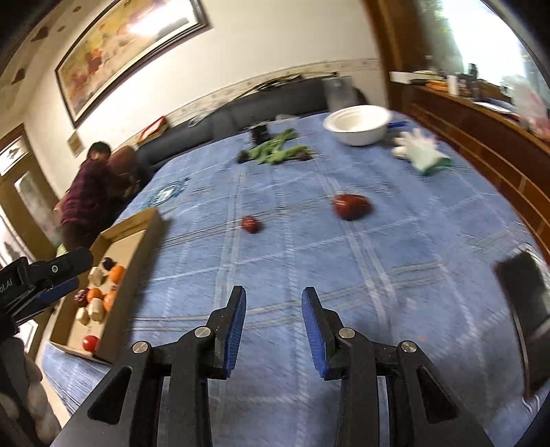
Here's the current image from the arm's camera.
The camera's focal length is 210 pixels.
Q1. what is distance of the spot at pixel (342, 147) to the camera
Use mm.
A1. I'd say 397 mm.

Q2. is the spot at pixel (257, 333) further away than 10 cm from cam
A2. Yep

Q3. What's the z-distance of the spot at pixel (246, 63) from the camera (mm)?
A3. That's 1165 mm.

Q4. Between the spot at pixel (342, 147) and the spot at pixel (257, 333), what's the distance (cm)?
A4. Around 38.7 cm.

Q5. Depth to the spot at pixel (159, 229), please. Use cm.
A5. That's 36.6 cm.

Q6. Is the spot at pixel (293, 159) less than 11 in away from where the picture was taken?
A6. Nope

